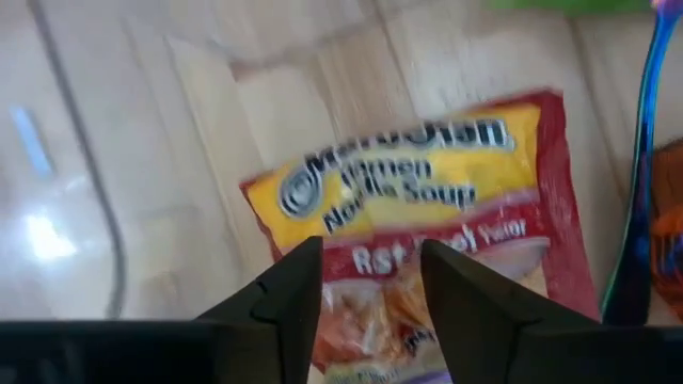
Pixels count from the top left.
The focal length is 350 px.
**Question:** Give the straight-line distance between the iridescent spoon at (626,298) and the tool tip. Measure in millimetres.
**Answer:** 132 millimetres

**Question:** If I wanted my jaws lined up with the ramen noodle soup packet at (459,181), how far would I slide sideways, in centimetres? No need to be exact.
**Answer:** 3 centimetres to the right

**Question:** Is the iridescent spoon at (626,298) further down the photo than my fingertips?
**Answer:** yes

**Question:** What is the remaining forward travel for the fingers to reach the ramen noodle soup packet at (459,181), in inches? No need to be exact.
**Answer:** 1 inch

